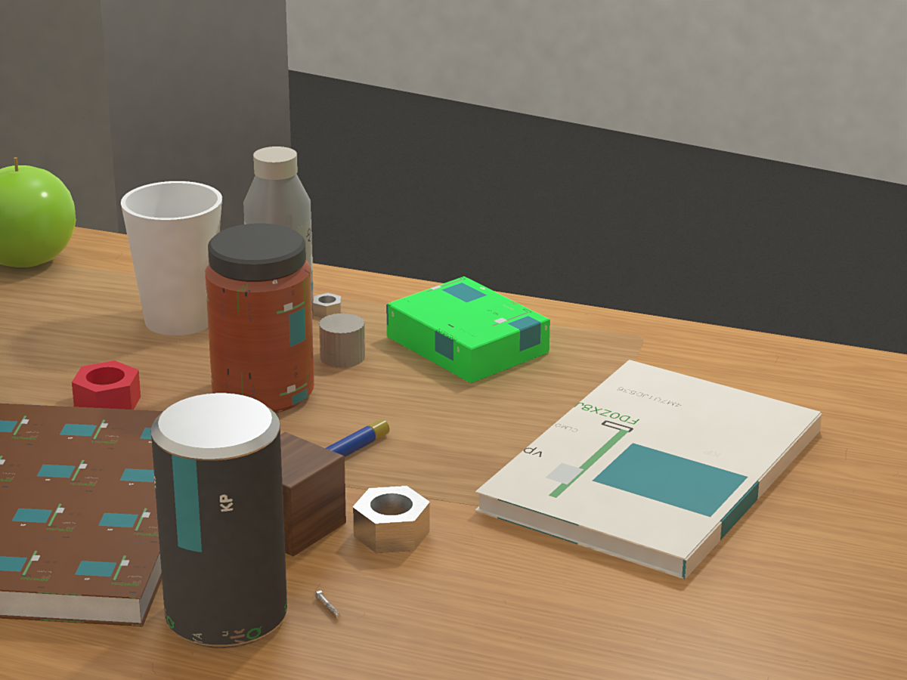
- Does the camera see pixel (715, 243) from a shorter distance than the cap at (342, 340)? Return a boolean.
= False
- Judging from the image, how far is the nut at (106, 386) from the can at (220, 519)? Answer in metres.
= 0.29
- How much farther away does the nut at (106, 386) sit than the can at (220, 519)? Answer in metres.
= 0.26
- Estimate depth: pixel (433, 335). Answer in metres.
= 1.31
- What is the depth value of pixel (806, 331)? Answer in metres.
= 3.32
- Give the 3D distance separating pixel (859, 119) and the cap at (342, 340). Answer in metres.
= 2.79
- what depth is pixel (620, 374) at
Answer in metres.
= 1.28
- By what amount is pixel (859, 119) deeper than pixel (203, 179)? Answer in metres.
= 1.16
